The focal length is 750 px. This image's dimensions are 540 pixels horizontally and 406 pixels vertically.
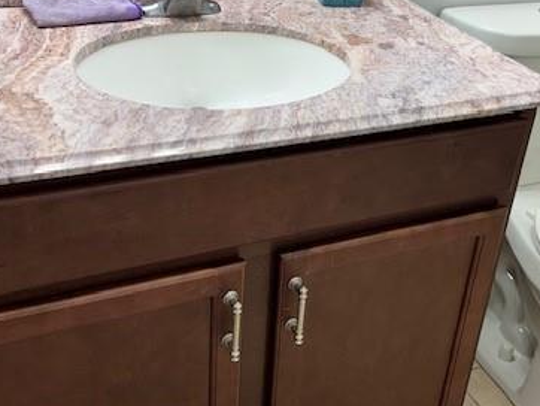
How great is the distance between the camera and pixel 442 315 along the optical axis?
1.24 meters

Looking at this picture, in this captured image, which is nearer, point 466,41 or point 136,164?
point 136,164

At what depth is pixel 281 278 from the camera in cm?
105

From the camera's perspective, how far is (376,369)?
1.24m

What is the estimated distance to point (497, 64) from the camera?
112 cm

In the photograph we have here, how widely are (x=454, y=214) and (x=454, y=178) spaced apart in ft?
0.25

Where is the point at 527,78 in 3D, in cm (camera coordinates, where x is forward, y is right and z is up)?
(108, 38, 18)

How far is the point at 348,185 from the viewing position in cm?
101

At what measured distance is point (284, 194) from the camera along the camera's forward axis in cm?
98

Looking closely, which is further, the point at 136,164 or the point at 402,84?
the point at 402,84

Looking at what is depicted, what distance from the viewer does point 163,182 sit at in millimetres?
889

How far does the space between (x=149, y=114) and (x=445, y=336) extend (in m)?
0.66

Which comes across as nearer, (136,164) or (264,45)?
(136,164)

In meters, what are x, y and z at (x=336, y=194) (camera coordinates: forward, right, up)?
(1.01, 0.09, 0.01)

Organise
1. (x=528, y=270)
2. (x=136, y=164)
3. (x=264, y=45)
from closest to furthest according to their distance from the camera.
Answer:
(x=136, y=164), (x=264, y=45), (x=528, y=270)

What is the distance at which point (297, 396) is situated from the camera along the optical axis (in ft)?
3.92

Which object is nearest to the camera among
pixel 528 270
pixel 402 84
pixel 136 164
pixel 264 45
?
pixel 136 164

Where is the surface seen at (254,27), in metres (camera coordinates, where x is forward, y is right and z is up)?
(1.24, -0.03, 0.29)

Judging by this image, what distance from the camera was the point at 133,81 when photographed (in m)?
1.18

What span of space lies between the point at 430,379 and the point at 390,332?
176 mm

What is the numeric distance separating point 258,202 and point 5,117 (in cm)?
32

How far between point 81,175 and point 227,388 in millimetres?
422

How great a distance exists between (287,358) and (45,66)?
54 centimetres
